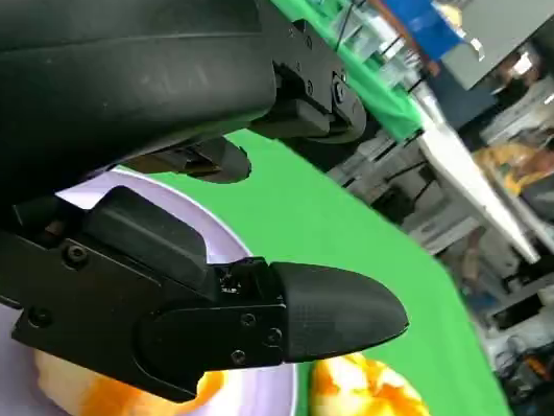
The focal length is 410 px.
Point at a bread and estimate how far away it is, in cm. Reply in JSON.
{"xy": [105, 403], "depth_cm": 16.4}
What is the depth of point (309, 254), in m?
0.409
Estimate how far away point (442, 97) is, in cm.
156.0
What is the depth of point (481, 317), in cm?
286.8
